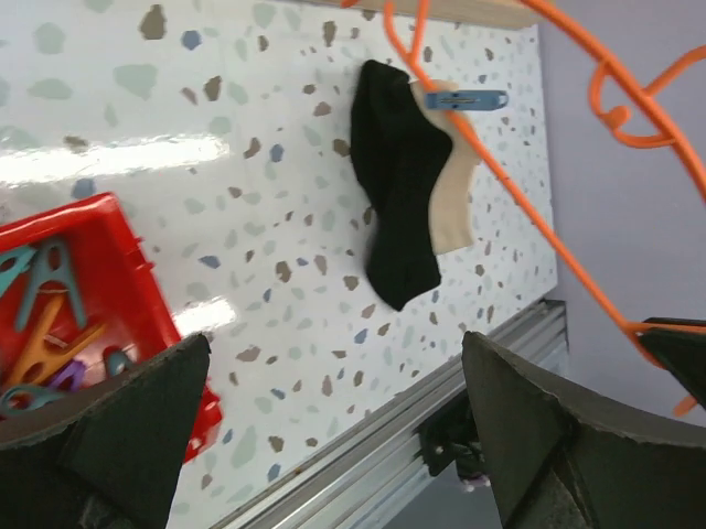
> Quick one: in the image, is the teal clip at (42, 272) right of the blue clip at (464, 99) or left of it?
left
> The blue clip at (464, 99) stays where it is. Does the teal clip at (42, 272) need to move up or down in the image to get there?
up
> Would the fingertips end up short of the teal clip at (42, 272) if the gripper moved forward exactly 4.4 inches? Write 1 for yes and 0 for no.
0
